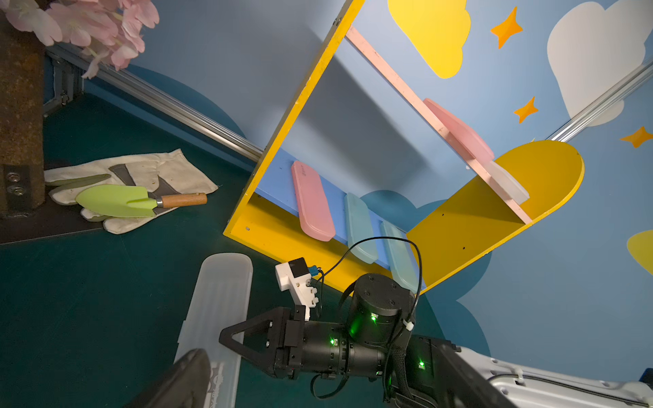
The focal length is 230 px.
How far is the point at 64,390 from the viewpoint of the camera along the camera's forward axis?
24.7cm

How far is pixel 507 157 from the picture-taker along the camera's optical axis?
573 mm

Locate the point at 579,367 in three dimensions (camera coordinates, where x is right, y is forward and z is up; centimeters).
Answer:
(66.5, 58.6, -34.7)

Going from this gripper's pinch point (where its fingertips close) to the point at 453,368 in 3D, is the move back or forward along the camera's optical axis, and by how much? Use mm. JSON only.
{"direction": "back", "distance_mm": 18}

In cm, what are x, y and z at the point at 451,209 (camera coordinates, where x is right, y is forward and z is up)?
(36.2, 64.0, 3.2)

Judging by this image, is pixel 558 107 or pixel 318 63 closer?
pixel 318 63

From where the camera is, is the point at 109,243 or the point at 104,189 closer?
the point at 109,243

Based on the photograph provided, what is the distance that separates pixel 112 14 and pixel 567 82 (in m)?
0.99

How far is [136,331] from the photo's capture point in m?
0.31

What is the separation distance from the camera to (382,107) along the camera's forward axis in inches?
24.66

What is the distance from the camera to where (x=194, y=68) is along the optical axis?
510 millimetres

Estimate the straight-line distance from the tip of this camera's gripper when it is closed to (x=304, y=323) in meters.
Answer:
0.18

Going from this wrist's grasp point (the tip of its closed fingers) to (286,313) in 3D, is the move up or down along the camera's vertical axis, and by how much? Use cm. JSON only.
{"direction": "down", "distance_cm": 5.4}

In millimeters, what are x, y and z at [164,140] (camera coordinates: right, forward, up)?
(-373, 541, 182)

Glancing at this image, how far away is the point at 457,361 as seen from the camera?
3.15 inches

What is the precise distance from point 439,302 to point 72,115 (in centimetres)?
117.1

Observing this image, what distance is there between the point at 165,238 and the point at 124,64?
0.865 feet

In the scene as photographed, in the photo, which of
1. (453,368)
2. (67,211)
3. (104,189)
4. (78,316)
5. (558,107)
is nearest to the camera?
(453,368)

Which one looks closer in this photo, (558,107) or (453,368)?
(453,368)

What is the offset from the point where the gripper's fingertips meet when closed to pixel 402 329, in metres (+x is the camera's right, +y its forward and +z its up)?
(0.086, 0.150, -0.057)

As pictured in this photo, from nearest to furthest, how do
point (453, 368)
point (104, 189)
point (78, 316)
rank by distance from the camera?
point (453, 368) < point (78, 316) < point (104, 189)

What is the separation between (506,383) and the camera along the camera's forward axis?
0.24 m

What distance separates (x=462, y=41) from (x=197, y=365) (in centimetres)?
75.0

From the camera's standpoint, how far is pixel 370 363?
0.819ft

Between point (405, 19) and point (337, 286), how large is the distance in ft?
1.97

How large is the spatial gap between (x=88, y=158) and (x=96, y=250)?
0.18 m

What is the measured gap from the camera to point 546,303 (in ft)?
2.20
